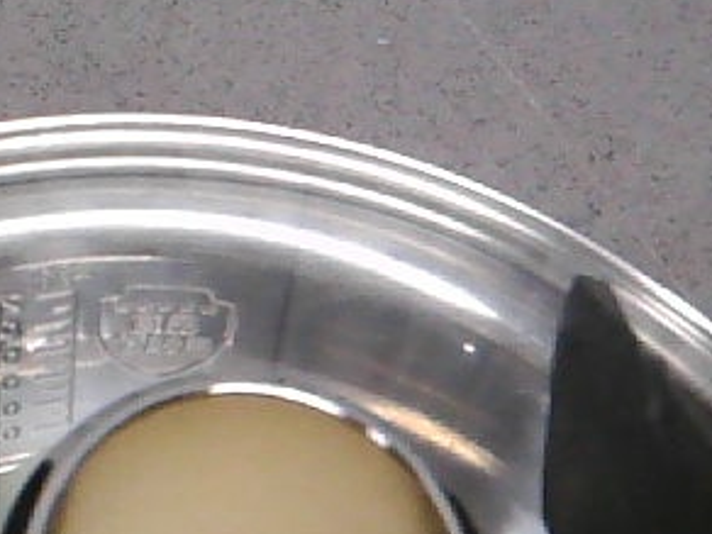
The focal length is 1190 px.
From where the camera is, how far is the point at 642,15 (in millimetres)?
533

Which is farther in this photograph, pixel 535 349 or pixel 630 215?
pixel 630 215

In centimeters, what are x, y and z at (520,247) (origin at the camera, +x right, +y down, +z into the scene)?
(3.0, -0.4, 22.4)

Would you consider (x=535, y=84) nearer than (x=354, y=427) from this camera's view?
No

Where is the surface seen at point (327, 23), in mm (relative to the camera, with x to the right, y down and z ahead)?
(-11, -100, 485)

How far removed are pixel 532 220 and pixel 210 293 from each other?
0.063 m

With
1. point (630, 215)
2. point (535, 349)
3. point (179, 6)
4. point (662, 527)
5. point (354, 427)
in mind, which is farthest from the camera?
point (179, 6)

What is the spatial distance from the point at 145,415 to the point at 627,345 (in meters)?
0.046

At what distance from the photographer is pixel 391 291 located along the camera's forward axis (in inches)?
8.95

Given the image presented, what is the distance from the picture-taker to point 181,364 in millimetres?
241

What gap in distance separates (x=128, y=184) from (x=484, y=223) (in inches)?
2.65

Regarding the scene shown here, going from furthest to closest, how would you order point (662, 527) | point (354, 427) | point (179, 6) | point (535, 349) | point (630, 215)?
point (179, 6)
point (630, 215)
point (535, 349)
point (354, 427)
point (662, 527)

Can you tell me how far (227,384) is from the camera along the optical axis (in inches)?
4.79

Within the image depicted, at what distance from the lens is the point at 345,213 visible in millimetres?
227

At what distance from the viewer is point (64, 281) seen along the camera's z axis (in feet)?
0.727

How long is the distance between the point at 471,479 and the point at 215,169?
77mm

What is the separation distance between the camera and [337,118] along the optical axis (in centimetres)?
44.7

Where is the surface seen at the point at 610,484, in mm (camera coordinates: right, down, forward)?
(21, 18, 104)

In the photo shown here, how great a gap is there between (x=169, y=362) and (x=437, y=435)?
0.179ft

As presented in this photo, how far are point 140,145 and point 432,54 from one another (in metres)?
0.278

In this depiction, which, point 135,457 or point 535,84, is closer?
point 135,457

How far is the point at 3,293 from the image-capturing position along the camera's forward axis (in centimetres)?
21.6

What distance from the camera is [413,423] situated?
0.777ft
